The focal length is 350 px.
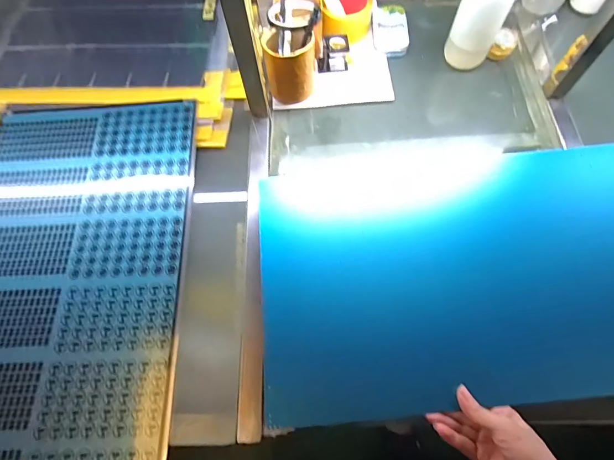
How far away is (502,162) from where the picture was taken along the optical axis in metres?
0.60

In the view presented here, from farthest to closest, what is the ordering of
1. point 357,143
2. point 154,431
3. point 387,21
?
point 387,21 → point 357,143 → point 154,431

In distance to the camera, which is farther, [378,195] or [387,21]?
[387,21]

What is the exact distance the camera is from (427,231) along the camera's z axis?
2.043 feet

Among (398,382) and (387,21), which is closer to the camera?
(398,382)

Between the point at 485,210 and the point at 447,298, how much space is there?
169 millimetres

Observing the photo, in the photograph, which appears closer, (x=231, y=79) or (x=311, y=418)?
(x=311, y=418)

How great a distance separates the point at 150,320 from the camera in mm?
476

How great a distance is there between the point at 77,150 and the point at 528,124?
0.76 m

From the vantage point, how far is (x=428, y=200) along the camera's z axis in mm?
614

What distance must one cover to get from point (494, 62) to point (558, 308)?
45.4 centimetres

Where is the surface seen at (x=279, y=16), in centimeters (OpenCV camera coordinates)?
(-4.4, -33.5, 54.6)

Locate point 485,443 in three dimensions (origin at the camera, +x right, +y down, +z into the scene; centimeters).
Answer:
(20.2, 24.1, 39.2)

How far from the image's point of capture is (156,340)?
466 millimetres

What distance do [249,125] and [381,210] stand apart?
276 mm

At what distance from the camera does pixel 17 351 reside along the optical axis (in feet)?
1.54

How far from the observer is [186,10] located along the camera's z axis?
0.71 metres

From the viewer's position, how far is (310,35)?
543 mm

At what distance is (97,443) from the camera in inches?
16.62

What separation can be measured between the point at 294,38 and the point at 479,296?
0.54 meters

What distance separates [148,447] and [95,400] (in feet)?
0.31

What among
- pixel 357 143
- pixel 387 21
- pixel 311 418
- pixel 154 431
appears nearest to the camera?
pixel 154 431

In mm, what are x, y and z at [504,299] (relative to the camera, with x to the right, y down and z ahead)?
(343, 122, 604)
